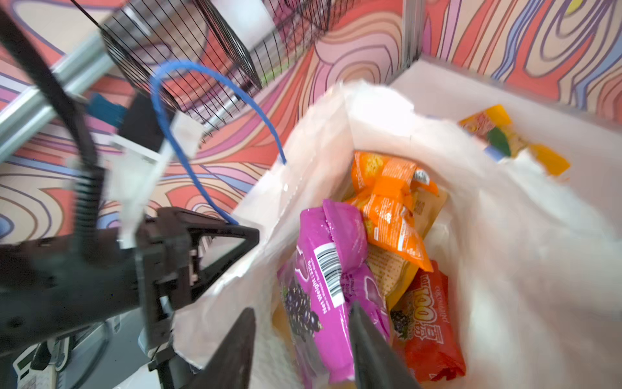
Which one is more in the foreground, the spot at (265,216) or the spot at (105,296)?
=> The spot at (105,296) sits closer.
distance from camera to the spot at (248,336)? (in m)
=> Roughly 0.081m from the viewpoint.
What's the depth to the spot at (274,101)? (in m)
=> That's 0.488m.
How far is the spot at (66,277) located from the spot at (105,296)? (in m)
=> Approximately 0.022m.
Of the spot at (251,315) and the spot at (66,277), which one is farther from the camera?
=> the spot at (66,277)
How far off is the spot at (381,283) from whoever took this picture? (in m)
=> Around 0.246m.
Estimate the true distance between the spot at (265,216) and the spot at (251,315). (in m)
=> ~0.141m
